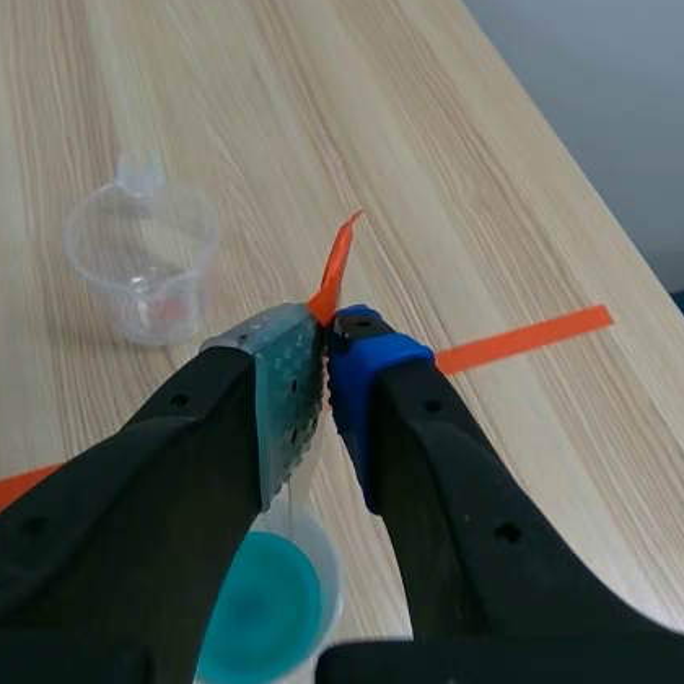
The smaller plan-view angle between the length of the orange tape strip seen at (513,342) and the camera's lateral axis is 19°.
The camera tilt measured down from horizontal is 62°.
